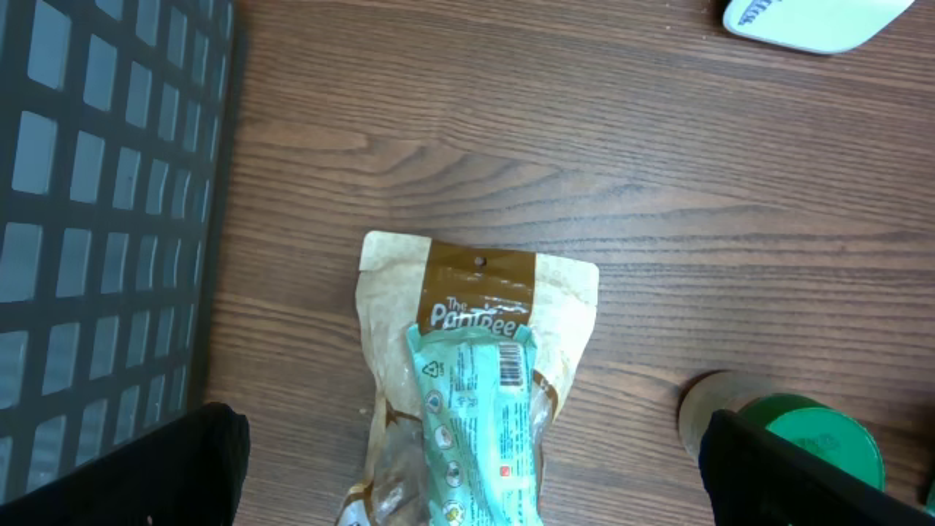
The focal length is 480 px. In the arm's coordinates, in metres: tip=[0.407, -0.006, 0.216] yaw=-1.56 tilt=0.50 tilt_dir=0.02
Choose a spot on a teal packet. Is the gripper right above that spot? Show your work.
Teal packet: at (472, 363)
Where the gripper would land: (469, 335)
Error right in the picture ≈ 0.002 m
Error up in the picture ≈ -0.015 m
Picture right, in the arm's axes = (cos(yaw), sin(yaw)) = (cos(-1.56), sin(-1.56)) = (0.011, -1.000)
Picture up, in the arm's axes = (-sin(yaw), cos(yaw)) = (1.000, 0.011)
Move = error right × picture right + error up × picture up = 0.002 × (0.011, -1.000) + (-0.015) × (1.000, 0.011) = (-0.015, -0.002) m
Target = tip + move = (0.407, -0.006) + (-0.015, -0.002) = (0.392, -0.008) m
Distance to move = √((-0.015)² + (-0.002)²) = 0.015 m
Lined up (within 0.02 m)? 0.015 < 0.02, so yes
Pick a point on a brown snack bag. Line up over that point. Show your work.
Brown snack bag: at (440, 285)
Where the gripper would land: (469, 335)
Error right in the picture ≈ -0.019 m
Error up in the picture ≈ 0.028 m
Picture right, in the arm's axes = (cos(yaw), sin(yaw)) = (cos(-1.56), sin(-1.56)) = (0.011, -1.000)
Picture up, in the arm's axes = (-sin(yaw), cos(yaw)) = (1.000, 0.011)
Move = error right × picture right + error up × picture up = -0.019 × (0.011, -1.000) + 0.028 × (1.000, 0.011) = (0.028, 0.019) m
Target = tip + move = (0.407, -0.006) + (0.028, 0.019) = (0.435, 0.013) m
Distance to move = √(0.028² + 0.019²) = 0.034 m
Already lined up (within 0.02 m)? 0.034 ≥ 0.02, so no
